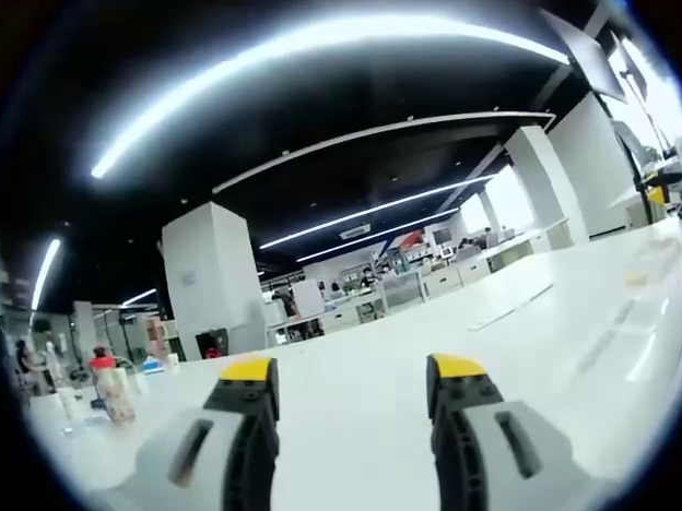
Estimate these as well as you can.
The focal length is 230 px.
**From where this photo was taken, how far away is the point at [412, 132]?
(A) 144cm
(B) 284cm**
B

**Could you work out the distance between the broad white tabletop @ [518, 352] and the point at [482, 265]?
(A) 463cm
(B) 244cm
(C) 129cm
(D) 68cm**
B

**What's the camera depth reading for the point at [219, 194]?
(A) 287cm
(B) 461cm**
A

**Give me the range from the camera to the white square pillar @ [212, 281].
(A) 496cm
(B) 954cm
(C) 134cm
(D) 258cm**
D

